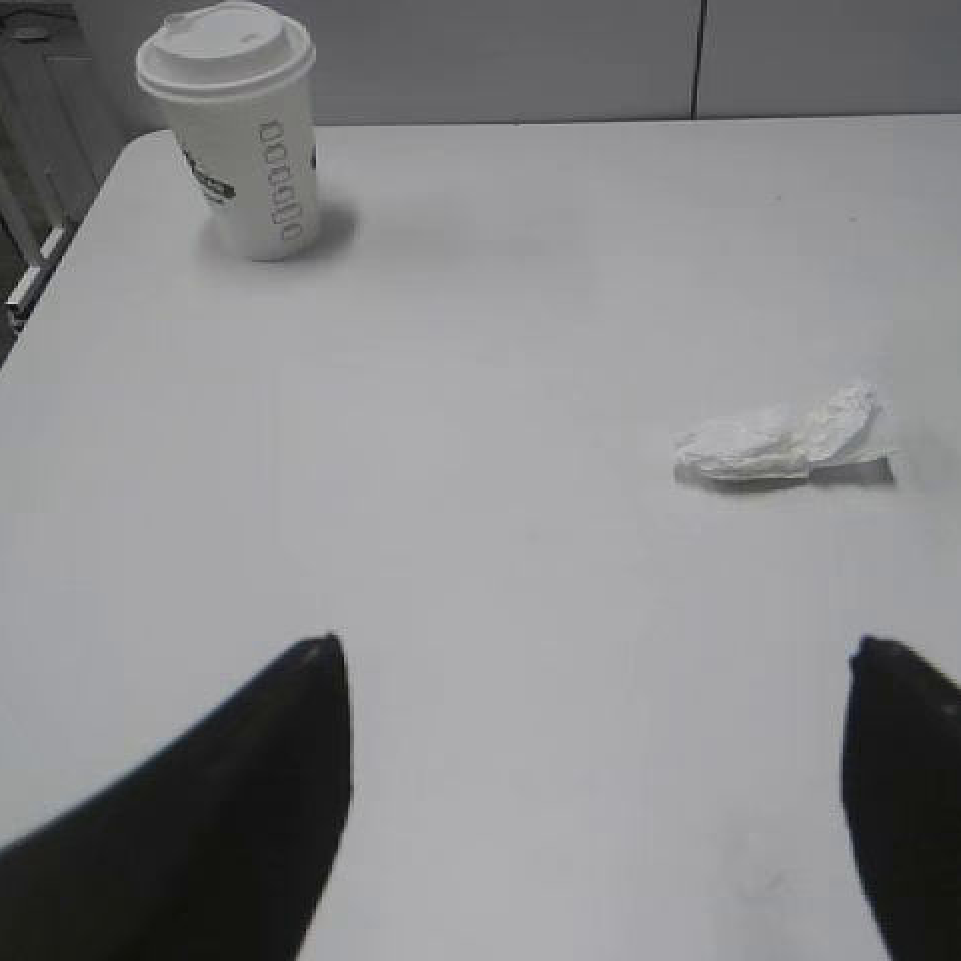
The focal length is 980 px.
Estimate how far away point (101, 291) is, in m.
0.55
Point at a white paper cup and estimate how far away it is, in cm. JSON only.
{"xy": [233, 125], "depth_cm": 50.4}
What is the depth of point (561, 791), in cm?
36.1
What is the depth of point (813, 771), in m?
0.37
